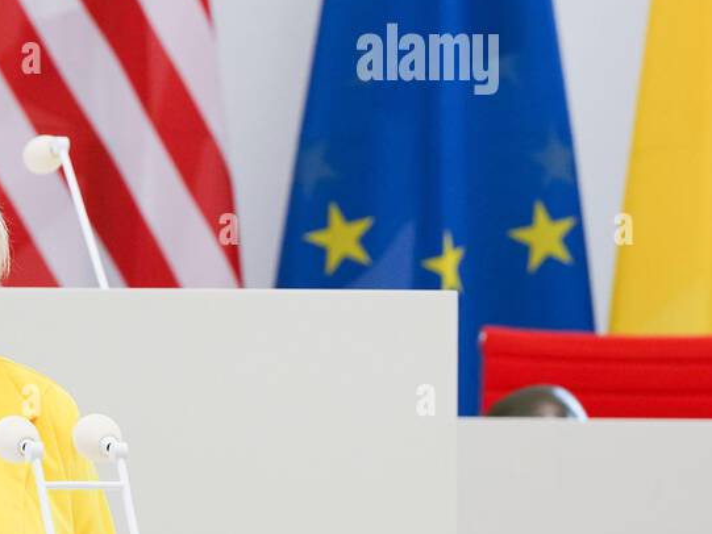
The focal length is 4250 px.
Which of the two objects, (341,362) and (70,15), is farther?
(70,15)

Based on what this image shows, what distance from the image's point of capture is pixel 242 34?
528 inches

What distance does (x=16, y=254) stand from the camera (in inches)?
463

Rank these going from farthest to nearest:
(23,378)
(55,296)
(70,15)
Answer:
(70,15) → (55,296) → (23,378)

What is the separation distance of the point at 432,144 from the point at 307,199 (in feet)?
1.31

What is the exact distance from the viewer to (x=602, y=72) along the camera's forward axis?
540 inches

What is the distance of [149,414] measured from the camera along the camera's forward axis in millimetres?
6698

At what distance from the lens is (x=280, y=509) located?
6.77 m

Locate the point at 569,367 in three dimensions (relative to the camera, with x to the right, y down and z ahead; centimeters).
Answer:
(47, 22, 944)

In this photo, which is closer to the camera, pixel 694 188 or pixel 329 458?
pixel 329 458

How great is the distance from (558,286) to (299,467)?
5668mm

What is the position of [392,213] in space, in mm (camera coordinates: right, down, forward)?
(106, -153, 12236)

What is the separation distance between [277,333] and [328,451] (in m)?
0.21

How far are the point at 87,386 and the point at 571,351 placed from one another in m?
2.99

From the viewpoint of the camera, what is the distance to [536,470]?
27.3 feet

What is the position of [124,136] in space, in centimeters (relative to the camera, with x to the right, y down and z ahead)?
(-66, -37, 1204)

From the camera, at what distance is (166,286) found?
1245 cm

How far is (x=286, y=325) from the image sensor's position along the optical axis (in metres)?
6.84

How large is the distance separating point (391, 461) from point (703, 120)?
224 inches

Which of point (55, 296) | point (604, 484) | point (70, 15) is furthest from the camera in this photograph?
point (70, 15)

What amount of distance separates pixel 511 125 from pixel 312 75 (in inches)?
23.6

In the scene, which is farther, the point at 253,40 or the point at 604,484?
the point at 253,40

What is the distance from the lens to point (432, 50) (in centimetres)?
1223
